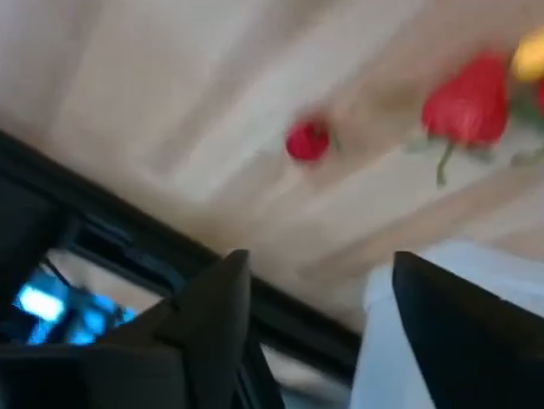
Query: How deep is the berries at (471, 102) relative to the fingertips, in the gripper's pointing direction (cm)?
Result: The berries at (471, 102) is 5.1 centimeters ahead.
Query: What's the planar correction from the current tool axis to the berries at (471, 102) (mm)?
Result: Shift 59 millimeters right and 41 millimeters up.
